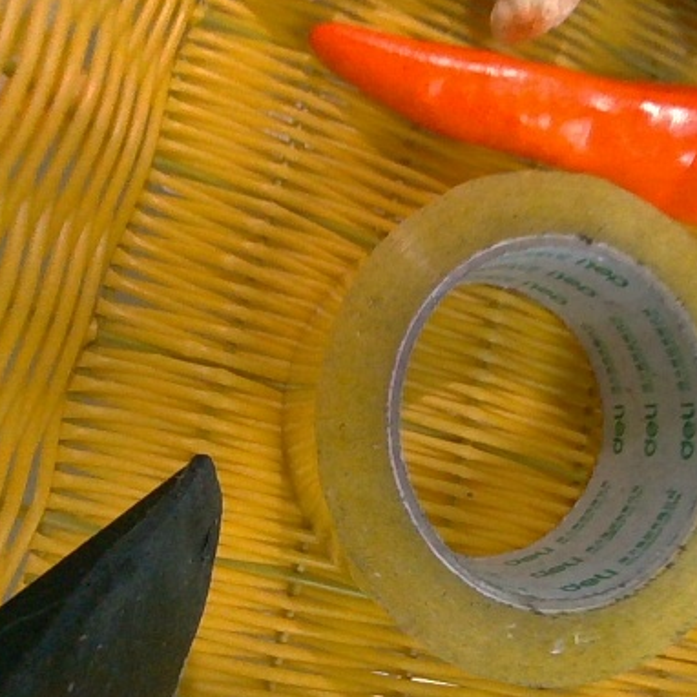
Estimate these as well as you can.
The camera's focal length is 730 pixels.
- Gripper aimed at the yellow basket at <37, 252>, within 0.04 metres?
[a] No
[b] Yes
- [a] No
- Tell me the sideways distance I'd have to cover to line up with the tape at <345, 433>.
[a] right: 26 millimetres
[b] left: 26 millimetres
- [b] left: 26 millimetres
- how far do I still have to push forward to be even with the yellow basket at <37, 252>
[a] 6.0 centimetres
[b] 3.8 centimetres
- [a] 6.0 centimetres
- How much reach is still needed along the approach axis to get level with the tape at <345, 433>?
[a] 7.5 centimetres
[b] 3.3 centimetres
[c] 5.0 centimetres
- [b] 3.3 centimetres
